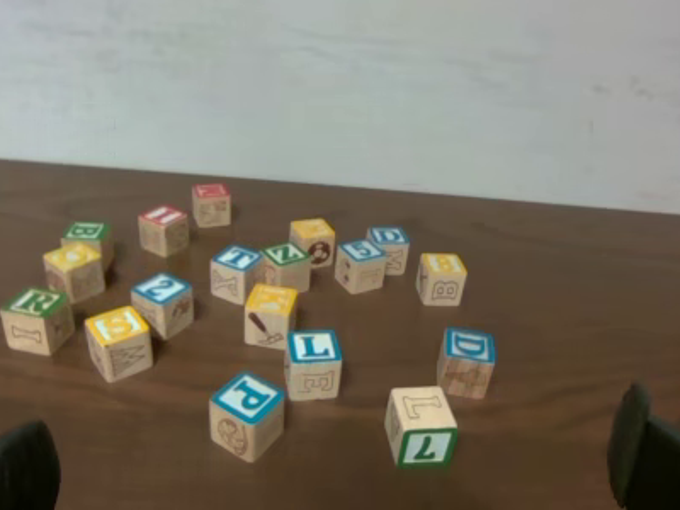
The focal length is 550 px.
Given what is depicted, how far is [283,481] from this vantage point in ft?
0.924

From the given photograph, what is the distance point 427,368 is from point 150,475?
0.186 m

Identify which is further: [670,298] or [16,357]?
[670,298]

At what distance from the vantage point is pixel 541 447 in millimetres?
319

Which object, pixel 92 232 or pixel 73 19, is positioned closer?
pixel 92 232

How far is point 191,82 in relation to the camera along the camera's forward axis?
568 millimetres

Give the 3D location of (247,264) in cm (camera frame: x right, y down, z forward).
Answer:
(-6.7, 0.7, 40.1)

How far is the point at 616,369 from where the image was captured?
38.9 cm

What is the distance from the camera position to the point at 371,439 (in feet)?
1.021

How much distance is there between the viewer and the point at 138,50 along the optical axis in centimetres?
55.3

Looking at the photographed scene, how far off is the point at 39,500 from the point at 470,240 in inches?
19.26

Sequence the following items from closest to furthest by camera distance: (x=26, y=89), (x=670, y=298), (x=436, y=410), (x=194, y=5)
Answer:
1. (x=436, y=410)
2. (x=670, y=298)
3. (x=194, y=5)
4. (x=26, y=89)

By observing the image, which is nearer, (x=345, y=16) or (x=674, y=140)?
(x=345, y=16)

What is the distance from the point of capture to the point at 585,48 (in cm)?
55.4

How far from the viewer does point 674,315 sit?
0.456m

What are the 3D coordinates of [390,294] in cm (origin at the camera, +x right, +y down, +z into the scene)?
(4.0, 3.2, 44.5)

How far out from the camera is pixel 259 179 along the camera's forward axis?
623 mm

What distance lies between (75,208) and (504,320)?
40.5 cm

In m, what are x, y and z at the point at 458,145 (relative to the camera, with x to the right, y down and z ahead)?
(0.128, -0.118, 0.603)

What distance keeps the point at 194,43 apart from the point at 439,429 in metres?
0.446

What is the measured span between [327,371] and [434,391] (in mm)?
63

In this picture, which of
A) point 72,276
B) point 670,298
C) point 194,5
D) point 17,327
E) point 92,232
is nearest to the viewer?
point 17,327

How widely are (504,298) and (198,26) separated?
387 millimetres
